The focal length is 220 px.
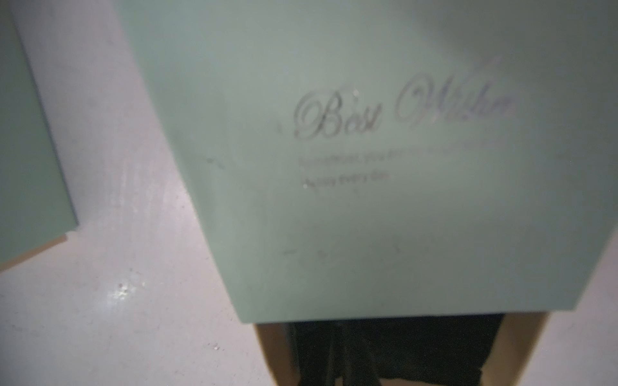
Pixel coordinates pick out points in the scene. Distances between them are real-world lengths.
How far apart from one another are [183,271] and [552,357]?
0.201 metres

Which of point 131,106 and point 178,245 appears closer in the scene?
point 131,106

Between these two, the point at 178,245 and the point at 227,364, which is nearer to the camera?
the point at 178,245

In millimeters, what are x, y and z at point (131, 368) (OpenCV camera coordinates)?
(-113, 96, 132)

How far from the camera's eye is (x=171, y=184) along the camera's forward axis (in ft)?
0.287

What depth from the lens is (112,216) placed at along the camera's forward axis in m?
0.093

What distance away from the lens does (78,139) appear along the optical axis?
0.268 feet

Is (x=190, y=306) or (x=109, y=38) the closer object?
(x=109, y=38)

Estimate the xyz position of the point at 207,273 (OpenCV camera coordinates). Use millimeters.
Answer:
(-52, 34, 104)

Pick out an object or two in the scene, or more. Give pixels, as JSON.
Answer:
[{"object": "drawer-style jewelry box", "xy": [368, 167]}]

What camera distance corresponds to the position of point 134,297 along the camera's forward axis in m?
0.110

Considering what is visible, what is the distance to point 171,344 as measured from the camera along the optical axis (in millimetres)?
123

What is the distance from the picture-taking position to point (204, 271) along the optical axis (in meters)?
0.103

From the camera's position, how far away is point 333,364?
0.068 meters

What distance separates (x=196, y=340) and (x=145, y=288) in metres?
0.040

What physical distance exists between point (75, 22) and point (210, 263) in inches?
3.57

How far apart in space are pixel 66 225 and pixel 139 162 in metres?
0.045

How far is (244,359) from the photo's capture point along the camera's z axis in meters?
0.127
